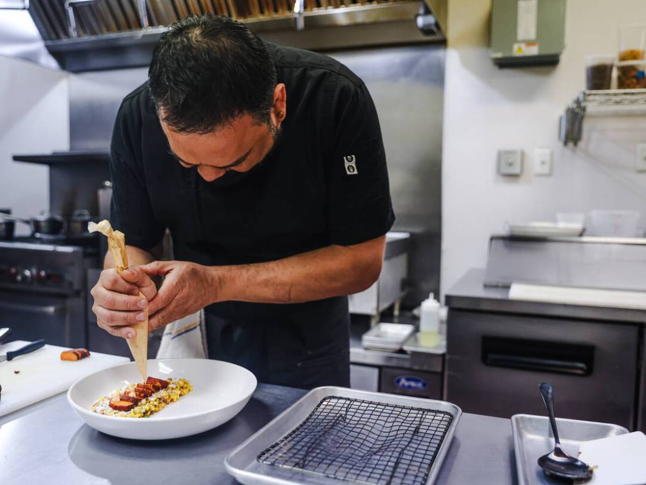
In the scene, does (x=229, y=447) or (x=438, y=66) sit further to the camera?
(x=438, y=66)

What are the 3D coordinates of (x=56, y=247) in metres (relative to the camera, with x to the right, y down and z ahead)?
(-1.40, 0.03, 2.91)

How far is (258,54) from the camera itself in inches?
41.3

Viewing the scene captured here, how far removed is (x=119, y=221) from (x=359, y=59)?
6.23ft

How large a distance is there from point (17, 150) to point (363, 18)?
2571 mm

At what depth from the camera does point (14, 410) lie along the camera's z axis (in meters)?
1.06

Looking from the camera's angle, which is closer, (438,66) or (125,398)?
(125,398)

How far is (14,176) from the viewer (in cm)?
379

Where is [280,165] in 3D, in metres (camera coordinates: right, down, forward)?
(-0.11, -0.19, 1.37)

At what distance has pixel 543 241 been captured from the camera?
7.37 ft

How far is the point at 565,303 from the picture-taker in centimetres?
191

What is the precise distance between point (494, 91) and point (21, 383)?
238 centimetres

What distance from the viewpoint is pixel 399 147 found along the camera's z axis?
291cm

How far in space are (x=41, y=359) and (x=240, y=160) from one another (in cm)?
70

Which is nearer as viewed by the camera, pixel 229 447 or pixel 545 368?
pixel 229 447

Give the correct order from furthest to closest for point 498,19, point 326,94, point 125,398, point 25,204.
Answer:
point 25,204
point 498,19
point 326,94
point 125,398

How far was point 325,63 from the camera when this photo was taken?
4.56 ft

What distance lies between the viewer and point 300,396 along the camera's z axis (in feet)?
3.65

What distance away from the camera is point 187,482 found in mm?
794

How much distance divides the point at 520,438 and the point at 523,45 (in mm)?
2071

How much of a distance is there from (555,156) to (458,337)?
114 cm

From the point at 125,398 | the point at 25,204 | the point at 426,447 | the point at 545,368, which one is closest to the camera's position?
the point at 426,447

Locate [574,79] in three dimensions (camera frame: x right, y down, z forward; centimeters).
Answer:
(118, -77, 257)
